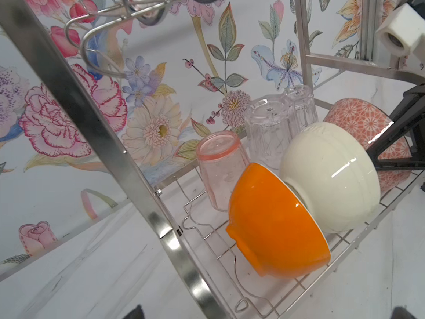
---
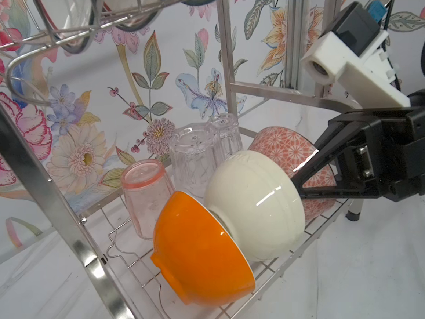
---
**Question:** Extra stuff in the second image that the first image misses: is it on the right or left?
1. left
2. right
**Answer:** 2. right

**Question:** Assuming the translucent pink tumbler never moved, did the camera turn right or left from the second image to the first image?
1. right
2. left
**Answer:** 2. left

